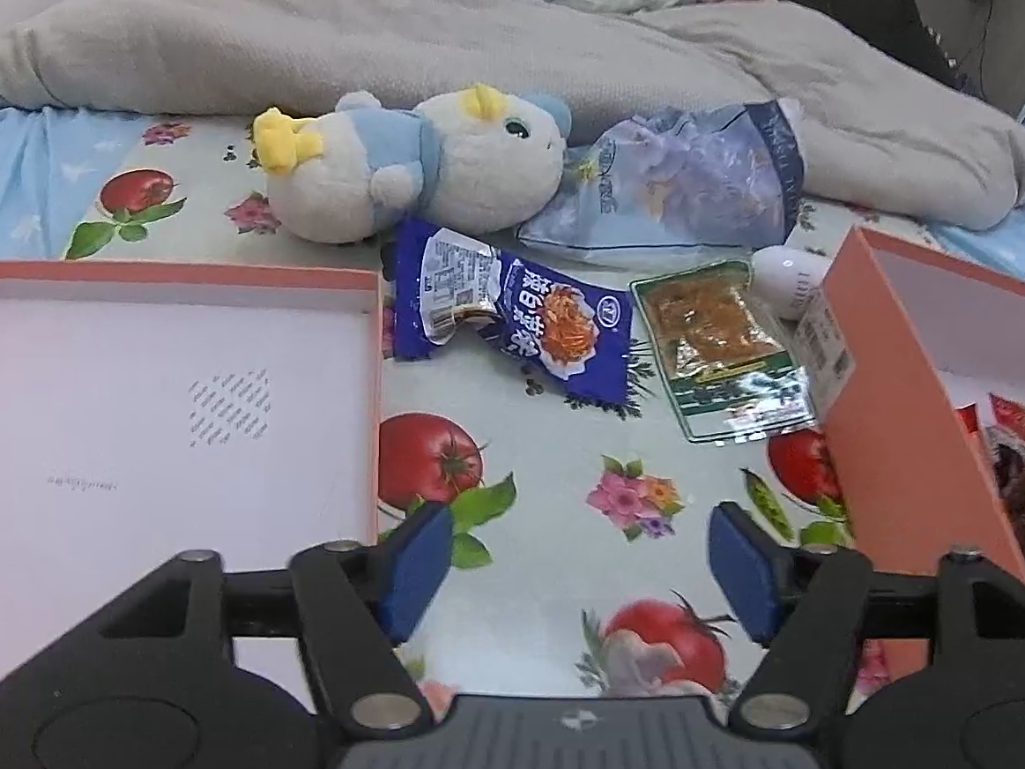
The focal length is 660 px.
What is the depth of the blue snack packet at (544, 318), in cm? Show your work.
Actual size ≈ 16.9 cm
Endpoints: (396, 285), (629, 337)
Apparent size = √((629 − 396)² + (337 − 285)²) = 239 px
Distance from the camera = focal length × actual size ÷ apparent size = 660 × 16.9 ÷ 239 = 46.7 cm
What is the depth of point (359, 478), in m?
0.338
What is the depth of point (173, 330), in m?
0.366
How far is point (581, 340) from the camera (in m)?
0.462
